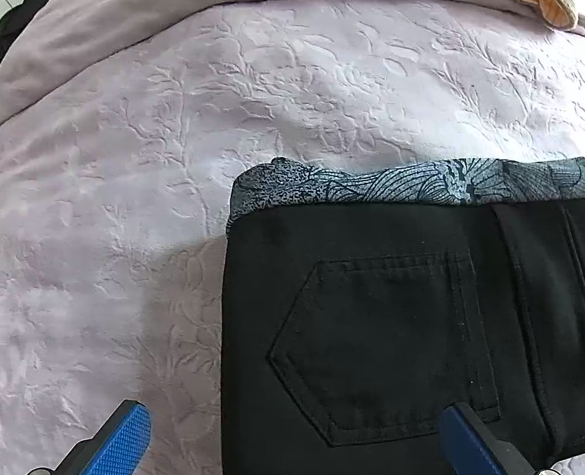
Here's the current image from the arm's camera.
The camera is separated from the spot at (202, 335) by fourteen centimetres.
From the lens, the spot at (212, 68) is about twenty centimetres away.
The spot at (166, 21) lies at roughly twenty-one centimetres from the camera.
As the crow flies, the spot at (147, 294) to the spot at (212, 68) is fourteen centimetres.
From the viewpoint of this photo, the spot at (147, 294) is fifteen centimetres away.
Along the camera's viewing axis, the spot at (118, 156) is eighteen centimetres out.
